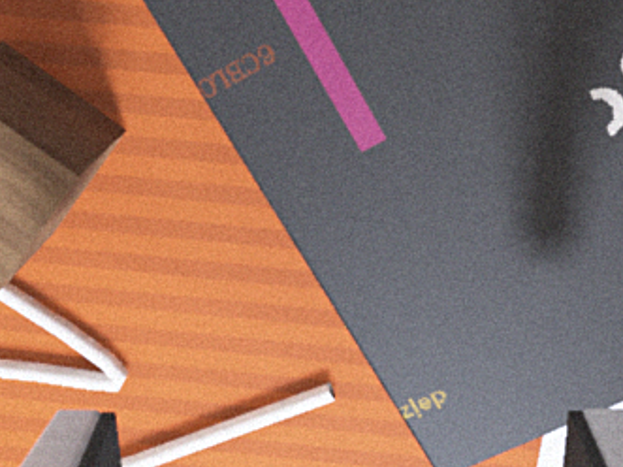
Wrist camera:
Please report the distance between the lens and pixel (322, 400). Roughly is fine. 18 centimeters
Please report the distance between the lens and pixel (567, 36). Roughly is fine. 13 centimeters
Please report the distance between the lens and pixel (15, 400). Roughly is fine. 19 centimeters
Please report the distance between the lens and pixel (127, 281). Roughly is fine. 18 centimeters
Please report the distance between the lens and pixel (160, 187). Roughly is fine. 17 centimeters
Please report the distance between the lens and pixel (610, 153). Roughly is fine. 14 centimeters
